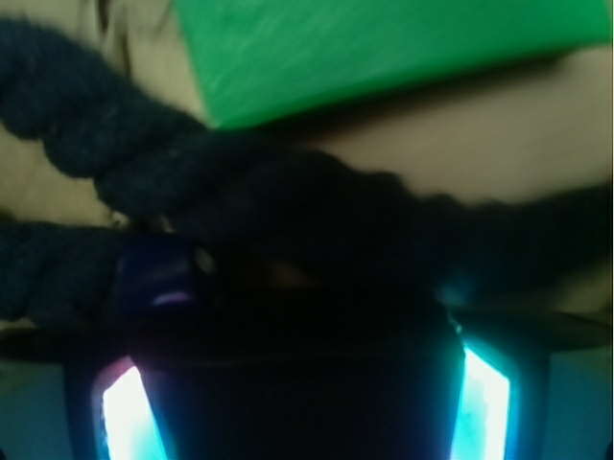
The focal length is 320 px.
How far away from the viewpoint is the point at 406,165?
66mm

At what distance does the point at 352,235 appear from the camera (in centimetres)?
6.5

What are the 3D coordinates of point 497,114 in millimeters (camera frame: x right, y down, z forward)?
(42, -25, 62)

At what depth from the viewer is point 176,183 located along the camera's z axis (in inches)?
2.46

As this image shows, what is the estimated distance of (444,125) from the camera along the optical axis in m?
0.063

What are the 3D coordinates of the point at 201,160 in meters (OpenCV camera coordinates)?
(-0.018, -0.015, 0.062)

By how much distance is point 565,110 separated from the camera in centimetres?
6.0

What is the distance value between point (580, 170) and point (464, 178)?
0.026 meters

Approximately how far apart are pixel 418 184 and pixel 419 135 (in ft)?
0.033

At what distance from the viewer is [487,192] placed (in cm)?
6.5

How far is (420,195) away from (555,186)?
29 mm

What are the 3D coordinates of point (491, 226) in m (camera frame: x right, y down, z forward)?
(0.043, -0.002, 0.067)

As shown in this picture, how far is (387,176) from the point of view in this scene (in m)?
0.067

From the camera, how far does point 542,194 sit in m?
0.064

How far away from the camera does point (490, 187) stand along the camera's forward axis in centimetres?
6.5
